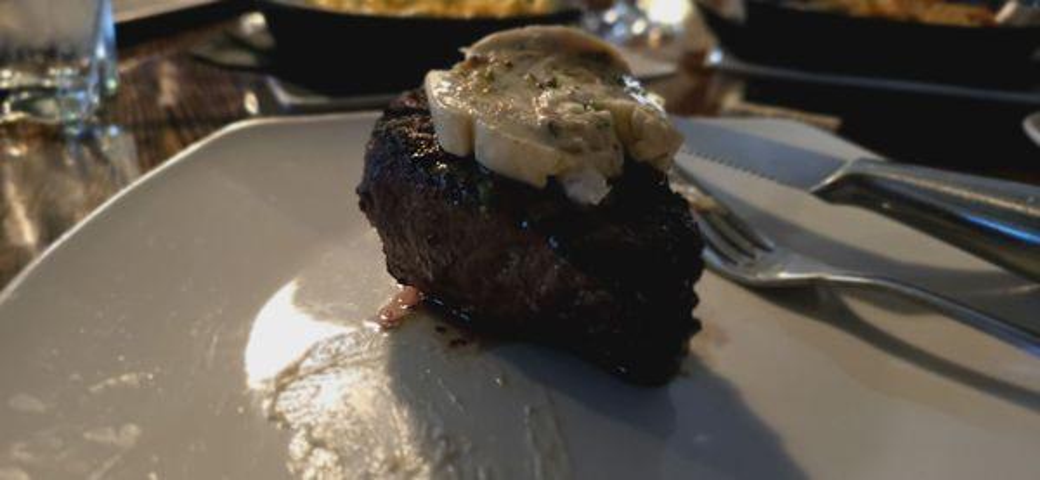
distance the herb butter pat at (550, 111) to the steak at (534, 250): 0.03 m
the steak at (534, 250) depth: 0.21 m
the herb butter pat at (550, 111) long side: 0.05 m
